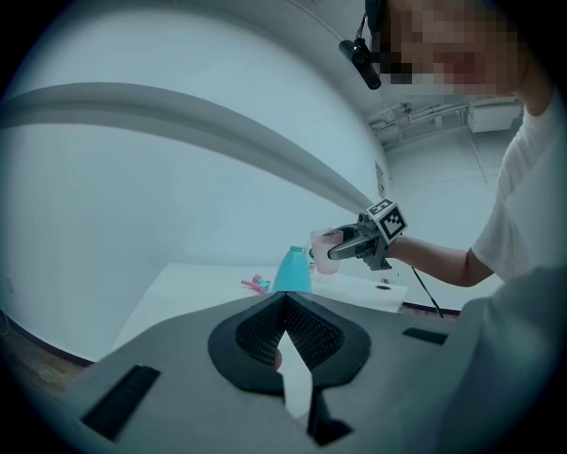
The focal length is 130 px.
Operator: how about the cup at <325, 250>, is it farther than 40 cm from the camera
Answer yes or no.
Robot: No
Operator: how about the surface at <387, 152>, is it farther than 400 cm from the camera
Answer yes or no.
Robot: No
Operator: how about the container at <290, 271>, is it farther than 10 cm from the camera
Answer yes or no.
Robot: Yes
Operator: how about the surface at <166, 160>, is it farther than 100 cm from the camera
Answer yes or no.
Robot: No
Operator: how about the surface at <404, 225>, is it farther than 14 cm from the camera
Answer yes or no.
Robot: Yes
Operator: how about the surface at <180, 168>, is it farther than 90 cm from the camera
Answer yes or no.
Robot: No
